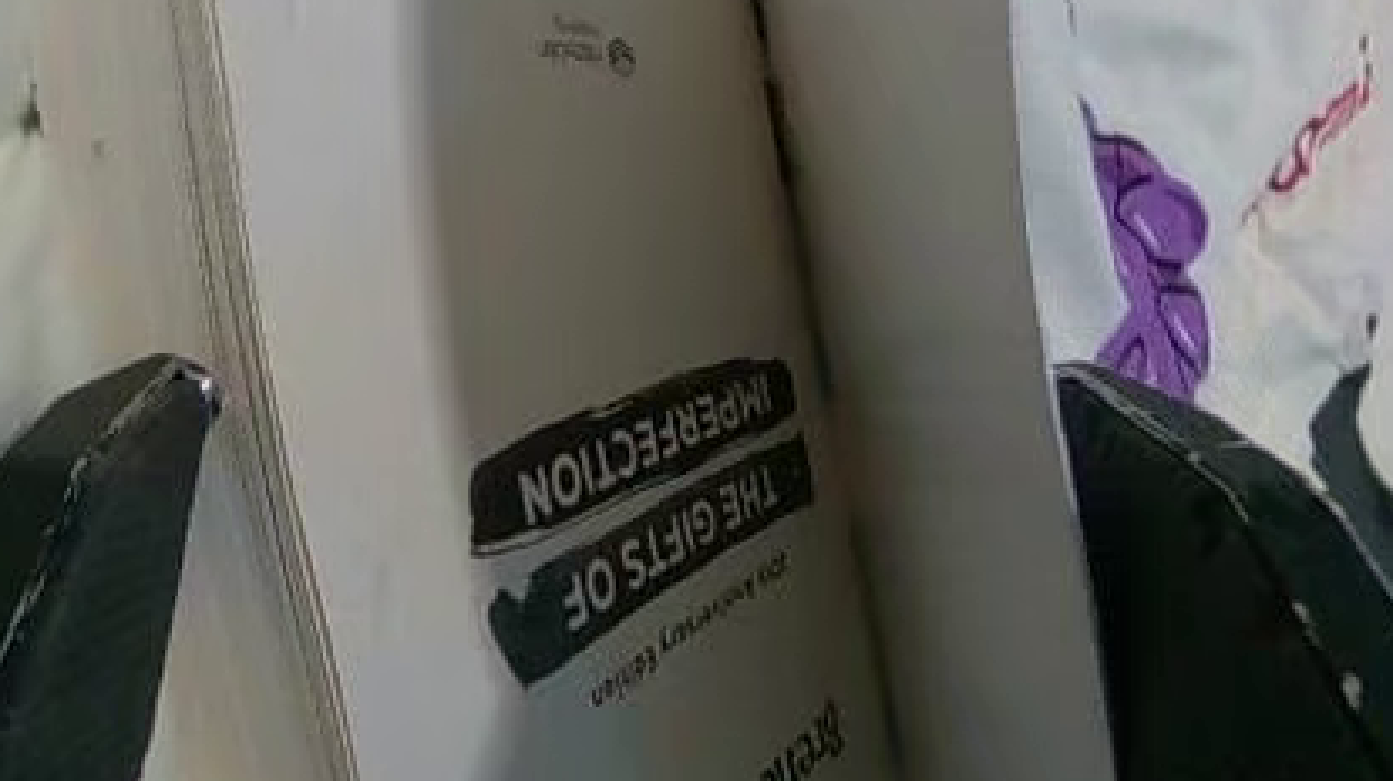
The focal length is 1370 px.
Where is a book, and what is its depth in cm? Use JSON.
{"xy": [526, 89], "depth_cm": 12.6}
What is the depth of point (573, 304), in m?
0.126
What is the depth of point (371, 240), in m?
0.112
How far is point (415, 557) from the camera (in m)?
0.110
